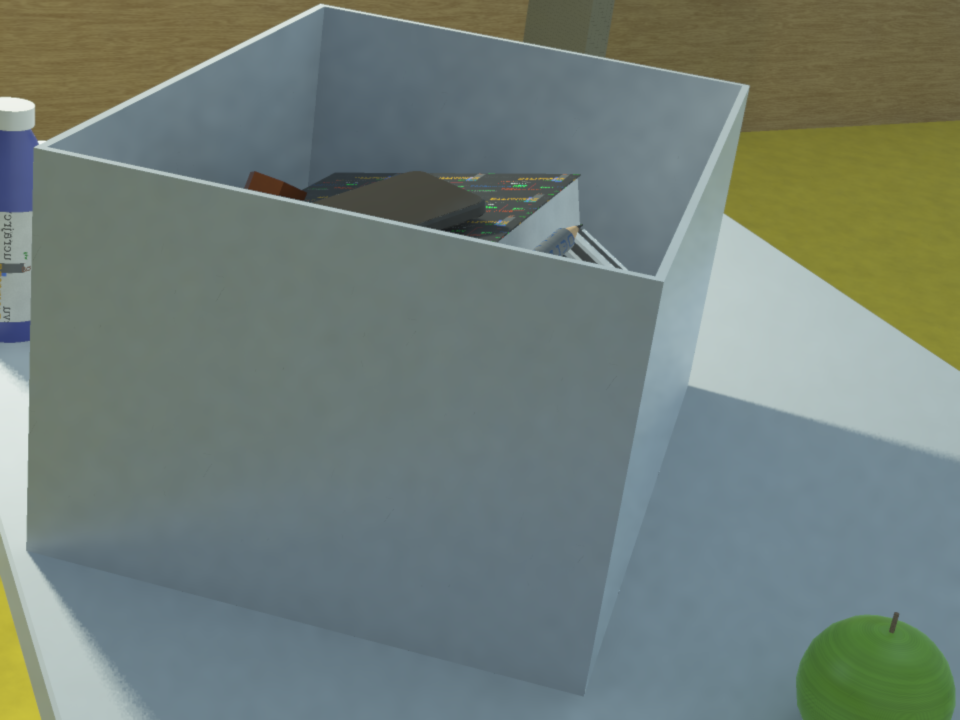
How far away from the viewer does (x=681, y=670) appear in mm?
812

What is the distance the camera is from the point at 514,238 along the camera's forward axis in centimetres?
87.7

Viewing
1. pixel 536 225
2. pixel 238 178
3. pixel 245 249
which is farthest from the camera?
pixel 238 178

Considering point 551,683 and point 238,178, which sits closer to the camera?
point 551,683

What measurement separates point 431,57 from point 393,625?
45.3cm

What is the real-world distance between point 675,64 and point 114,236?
411.5 cm

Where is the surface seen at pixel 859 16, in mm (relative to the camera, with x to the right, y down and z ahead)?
(1200, -1086, 5036)

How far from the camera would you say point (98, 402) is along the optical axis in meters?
0.787

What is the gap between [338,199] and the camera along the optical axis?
88.7 cm

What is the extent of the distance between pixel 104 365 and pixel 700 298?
420mm

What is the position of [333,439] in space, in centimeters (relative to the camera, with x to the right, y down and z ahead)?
(-7.0, 3.8, 76.2)

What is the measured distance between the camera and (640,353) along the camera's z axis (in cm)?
70.6

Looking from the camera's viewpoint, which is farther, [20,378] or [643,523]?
[20,378]

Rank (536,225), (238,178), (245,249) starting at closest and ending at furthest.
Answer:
(245,249)
(536,225)
(238,178)

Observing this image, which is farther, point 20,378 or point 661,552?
point 20,378

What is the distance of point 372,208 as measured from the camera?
0.871 m

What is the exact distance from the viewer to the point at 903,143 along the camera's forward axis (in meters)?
5.112

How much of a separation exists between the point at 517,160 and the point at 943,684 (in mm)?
506

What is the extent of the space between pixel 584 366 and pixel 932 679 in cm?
21.5

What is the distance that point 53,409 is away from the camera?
795 millimetres

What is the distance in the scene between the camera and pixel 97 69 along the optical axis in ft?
12.355

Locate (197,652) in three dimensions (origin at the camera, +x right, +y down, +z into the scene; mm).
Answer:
(-137, 142, 772)

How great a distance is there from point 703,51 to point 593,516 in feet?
13.695
